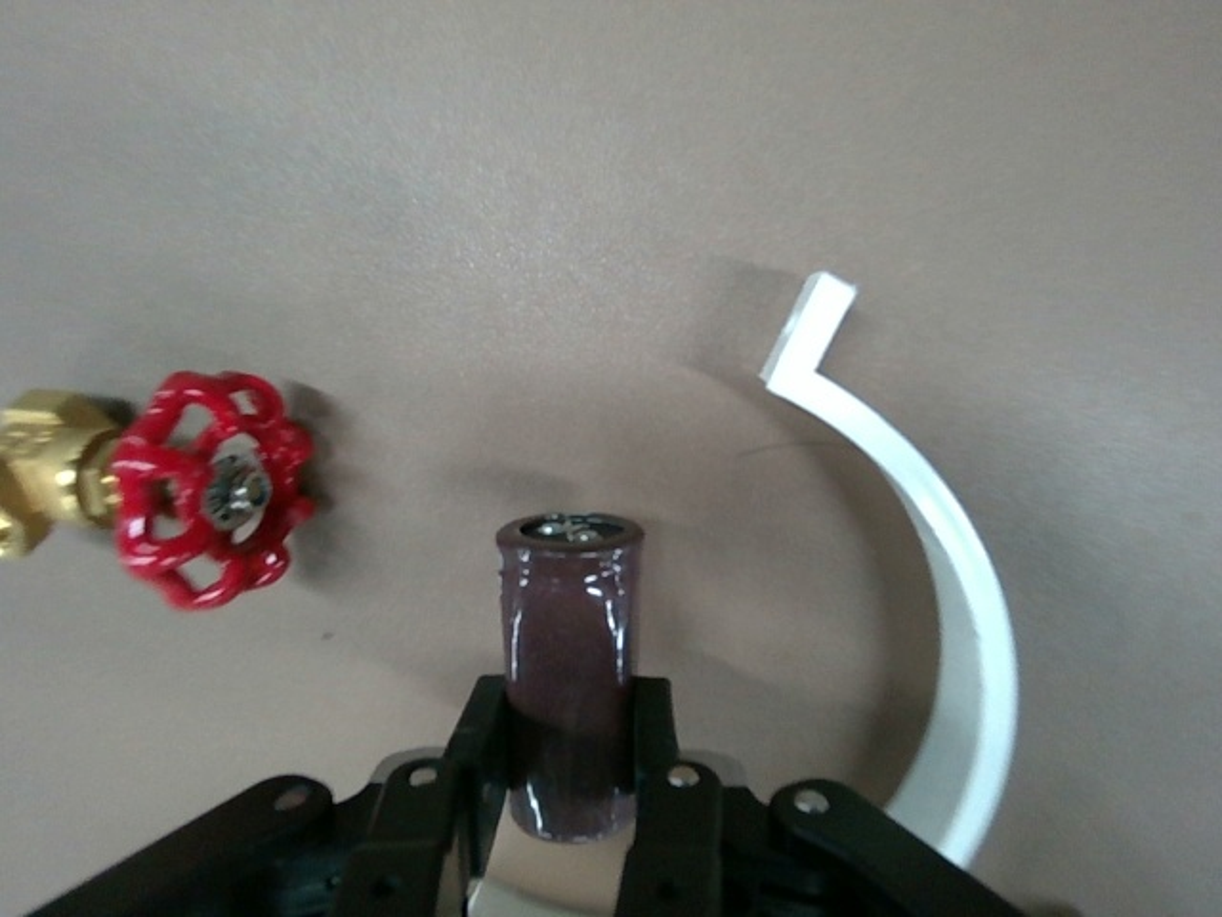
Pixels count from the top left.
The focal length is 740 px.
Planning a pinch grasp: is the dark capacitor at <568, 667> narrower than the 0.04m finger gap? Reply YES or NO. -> YES.
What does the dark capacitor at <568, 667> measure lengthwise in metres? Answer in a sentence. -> The object referred to as the dark capacitor at <568, 667> is roughly 0.065m long.
